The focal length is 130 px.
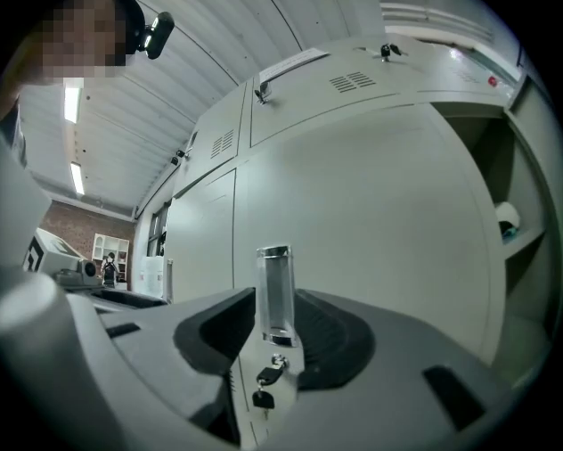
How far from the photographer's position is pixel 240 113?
10.62 inches

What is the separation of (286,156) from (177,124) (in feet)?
6.756

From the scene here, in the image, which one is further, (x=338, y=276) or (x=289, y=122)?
(x=289, y=122)

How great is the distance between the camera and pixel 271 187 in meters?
0.170

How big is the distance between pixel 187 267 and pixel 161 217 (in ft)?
10.470

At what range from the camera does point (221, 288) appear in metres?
0.171

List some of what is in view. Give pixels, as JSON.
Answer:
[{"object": "handle", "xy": [275, 291]}, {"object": "open locker", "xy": [518, 224]}]

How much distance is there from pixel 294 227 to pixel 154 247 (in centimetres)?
355.1

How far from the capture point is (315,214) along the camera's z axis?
13.6cm

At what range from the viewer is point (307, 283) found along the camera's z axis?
12.3 cm

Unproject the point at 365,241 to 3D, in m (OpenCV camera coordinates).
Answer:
(0.075, 0.014, 0.109)

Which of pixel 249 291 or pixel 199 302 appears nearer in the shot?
pixel 199 302

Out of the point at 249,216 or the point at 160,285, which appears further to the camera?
the point at 160,285

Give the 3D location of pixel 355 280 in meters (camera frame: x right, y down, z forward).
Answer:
(0.065, 0.048, 0.106)

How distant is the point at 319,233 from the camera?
0.426 ft

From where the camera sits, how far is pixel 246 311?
86 millimetres

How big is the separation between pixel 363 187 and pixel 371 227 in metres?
0.040

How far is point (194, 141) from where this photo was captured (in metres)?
0.364
